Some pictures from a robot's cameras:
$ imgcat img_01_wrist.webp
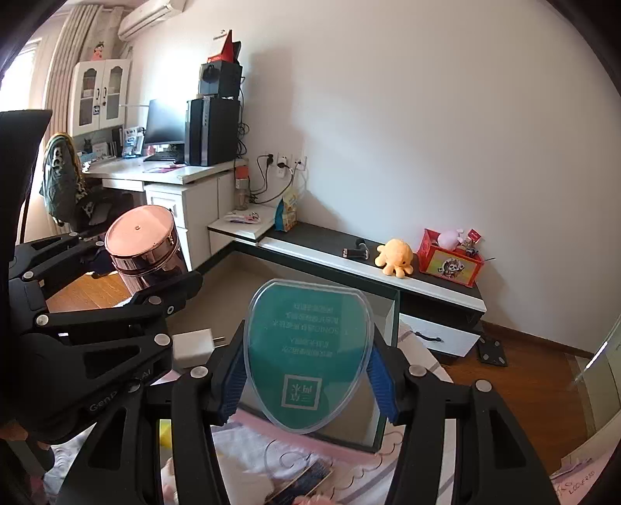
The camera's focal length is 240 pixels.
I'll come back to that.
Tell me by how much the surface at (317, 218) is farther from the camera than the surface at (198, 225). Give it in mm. 275 mm farther.
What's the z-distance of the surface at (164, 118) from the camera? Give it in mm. Estimated at 1175 mm.
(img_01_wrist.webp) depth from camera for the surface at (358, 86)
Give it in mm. Roughly 958 mm.
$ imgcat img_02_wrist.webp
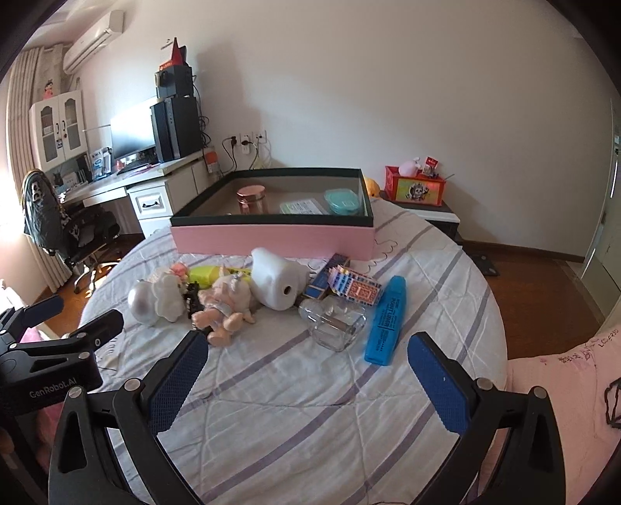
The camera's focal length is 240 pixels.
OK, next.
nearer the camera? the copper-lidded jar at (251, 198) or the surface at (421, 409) The surface at (421, 409) is closest.
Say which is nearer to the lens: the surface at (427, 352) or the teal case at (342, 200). The surface at (427, 352) sits closer.
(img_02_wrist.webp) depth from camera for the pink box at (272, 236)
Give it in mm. 296 mm.
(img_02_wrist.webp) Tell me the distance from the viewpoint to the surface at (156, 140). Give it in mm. Close to 1022 mm.
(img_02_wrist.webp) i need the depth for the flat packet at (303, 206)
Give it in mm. Depth: 350 mm.
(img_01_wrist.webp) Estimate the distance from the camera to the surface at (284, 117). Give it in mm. Around 1151 mm.
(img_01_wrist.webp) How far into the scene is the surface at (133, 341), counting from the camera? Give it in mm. Its depth is about 74 mm.
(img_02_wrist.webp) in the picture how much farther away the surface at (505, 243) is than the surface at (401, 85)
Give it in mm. My estimate is 455 mm.
